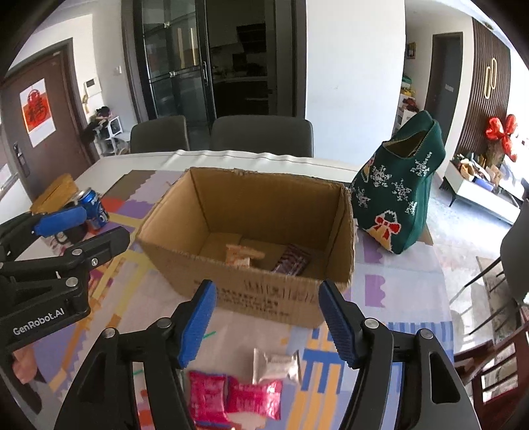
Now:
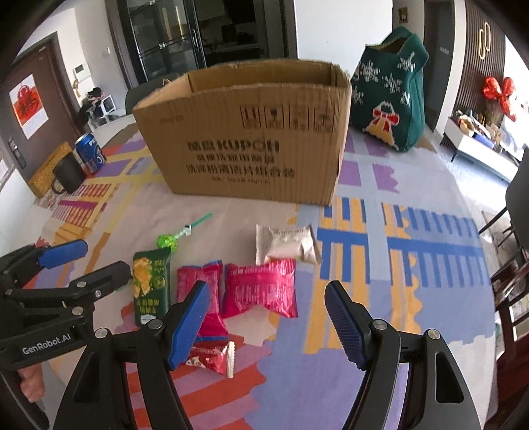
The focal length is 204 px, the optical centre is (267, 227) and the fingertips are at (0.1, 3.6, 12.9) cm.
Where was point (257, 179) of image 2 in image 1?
[256, 310]
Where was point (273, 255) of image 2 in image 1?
[266, 377]
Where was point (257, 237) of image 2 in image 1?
[254, 361]
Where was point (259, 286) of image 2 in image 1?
[254, 401]
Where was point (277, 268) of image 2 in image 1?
[268, 389]
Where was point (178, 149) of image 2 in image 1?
[184, 279]
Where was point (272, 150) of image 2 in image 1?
[271, 304]
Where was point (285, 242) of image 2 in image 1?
[276, 371]
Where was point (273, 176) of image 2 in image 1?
[271, 313]
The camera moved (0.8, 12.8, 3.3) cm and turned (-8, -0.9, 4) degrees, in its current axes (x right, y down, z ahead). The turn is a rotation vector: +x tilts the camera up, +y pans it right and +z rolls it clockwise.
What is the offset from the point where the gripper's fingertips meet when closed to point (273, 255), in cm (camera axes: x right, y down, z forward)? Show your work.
In image 1: (266, 377)
Lens distortion: too large to triangulate
Estimated depth ≈ 18.9 cm
Right of the camera = (x - centre x) × depth / focal length = (273 - 267) × 18.9 / 204 = 0.6 cm
Down from the camera = (y - centre y) × depth / focal length = (255 - 227) × 18.9 / 204 = 2.6 cm
From the fingertips = (right, down, depth) - fingertips = (0.6, 2.6, 18.9) - (0.1, 3.6, 12.9) = (0.5, -1.0, 6.0) cm
If I closed now, would that point be between the fingertips? no
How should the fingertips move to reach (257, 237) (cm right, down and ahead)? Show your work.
In image 1: (254, 361)
Lens distortion: too large to triangulate
Estimated depth ≈ 20.6 cm
Right of the camera = (x - centre x) × depth / focal length = (257 - 267) × 20.6 / 204 = -1.0 cm
Down from the camera = (y - centre y) × depth / focal length = (237 - 227) × 20.6 / 204 = 1.0 cm
From the fingertips = (right, down, depth) - fingertips = (-1.0, 1.0, 20.6) - (0.1, 3.6, 12.9) = (-1.1, -2.6, 7.7) cm
If I closed now, would that point be between the fingertips? no
